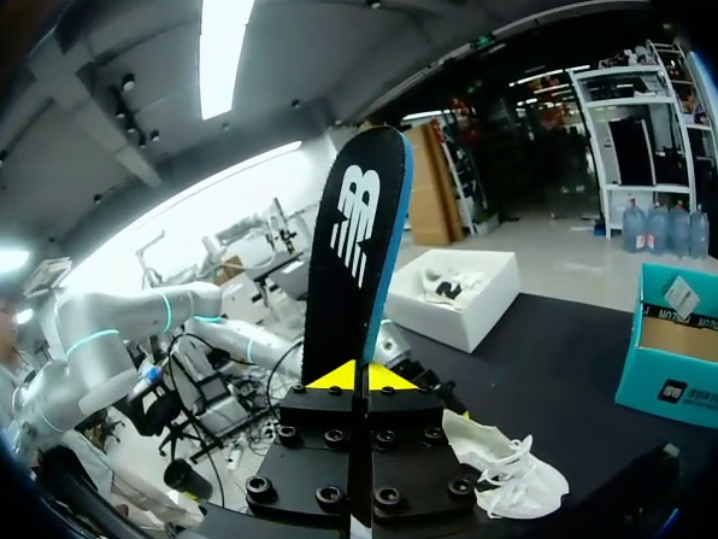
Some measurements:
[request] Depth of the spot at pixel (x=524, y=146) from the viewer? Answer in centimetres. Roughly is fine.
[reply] That's 297 centimetres.
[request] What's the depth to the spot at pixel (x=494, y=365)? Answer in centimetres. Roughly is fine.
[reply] That's 52 centimetres.
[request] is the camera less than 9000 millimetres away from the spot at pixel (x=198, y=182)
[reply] yep
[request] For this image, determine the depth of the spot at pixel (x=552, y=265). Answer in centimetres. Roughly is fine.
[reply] Roughly 194 centimetres from the viewpoint.
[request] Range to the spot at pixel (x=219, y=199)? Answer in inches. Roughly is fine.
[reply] About 160 inches from the camera.
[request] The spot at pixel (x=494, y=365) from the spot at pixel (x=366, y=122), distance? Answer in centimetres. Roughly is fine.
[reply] That's roughly 504 centimetres.
